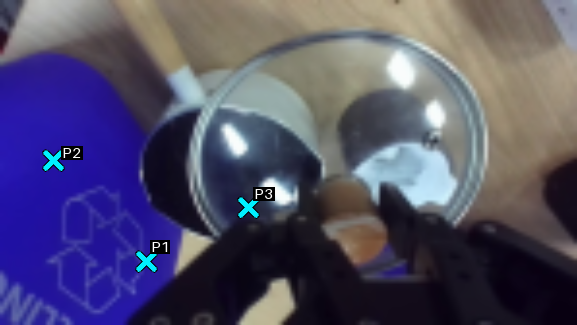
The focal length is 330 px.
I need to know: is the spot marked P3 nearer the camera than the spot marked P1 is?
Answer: Yes.
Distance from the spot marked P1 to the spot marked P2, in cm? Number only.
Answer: 12.0
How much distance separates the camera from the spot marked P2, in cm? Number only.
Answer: 23.5
